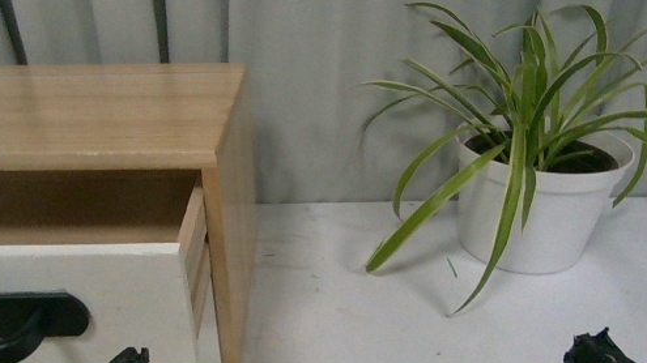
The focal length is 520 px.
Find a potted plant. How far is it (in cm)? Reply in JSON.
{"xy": [535, 137], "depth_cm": 52.8}
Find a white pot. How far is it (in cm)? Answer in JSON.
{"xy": [570, 200], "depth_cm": 51.0}
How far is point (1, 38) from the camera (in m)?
0.582
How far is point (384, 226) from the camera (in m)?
0.670
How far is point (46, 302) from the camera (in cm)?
26.4
